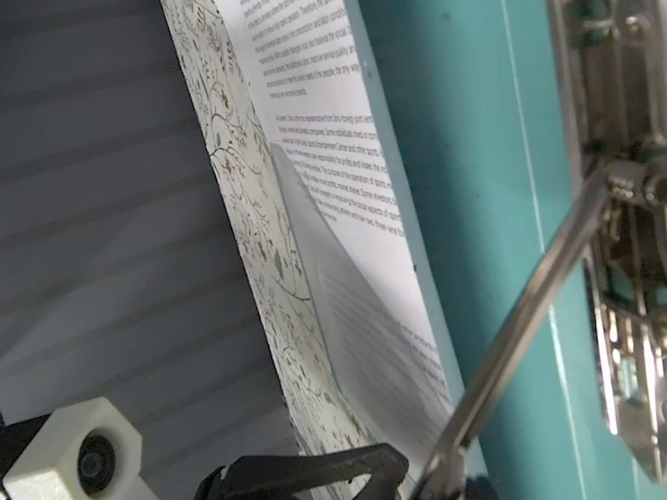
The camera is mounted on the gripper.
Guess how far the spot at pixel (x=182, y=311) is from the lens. approximately 64.6 cm
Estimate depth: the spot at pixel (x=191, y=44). approximately 45.0 cm
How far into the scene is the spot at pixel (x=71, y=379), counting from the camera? approximately 62.5 cm
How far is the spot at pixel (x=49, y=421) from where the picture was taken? approximately 21.9 cm
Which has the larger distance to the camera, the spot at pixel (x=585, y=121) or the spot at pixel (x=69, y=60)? the spot at pixel (x=69, y=60)
